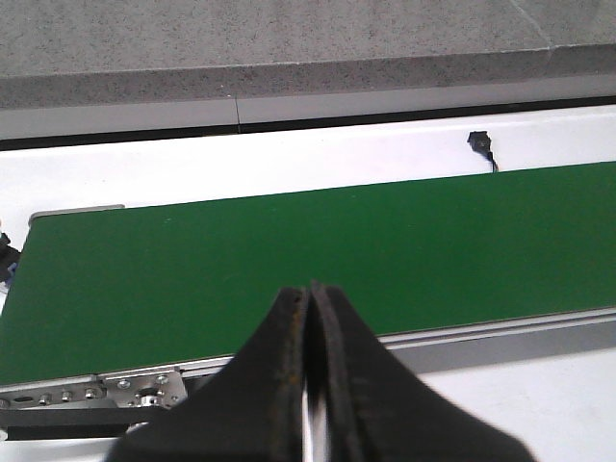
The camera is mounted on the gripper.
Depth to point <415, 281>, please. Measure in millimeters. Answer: Approx. 362 millimeters.
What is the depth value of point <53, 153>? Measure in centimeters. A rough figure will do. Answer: Approx. 56 centimeters.
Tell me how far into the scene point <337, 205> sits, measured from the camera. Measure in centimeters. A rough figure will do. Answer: Approx. 41 centimeters.
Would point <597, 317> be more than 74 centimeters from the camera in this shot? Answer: No.
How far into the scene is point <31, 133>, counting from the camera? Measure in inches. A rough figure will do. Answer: Approx. 22 inches.
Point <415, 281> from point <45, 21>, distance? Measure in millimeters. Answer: Approx. 539 millimeters.
